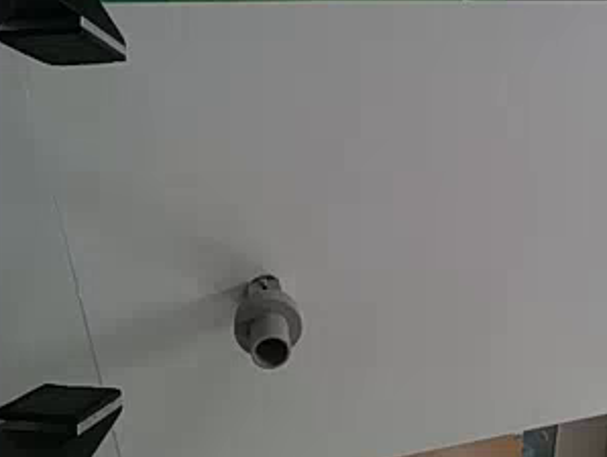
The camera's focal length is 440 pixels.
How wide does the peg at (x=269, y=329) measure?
Approximately 2.5 inches.
